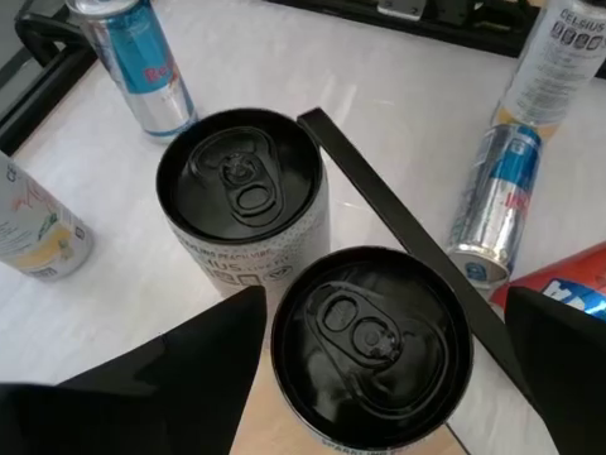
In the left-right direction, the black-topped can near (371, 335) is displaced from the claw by 3mm left.
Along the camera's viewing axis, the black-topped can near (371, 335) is 111mm out.
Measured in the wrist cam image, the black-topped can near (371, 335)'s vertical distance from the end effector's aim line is 9mm down.
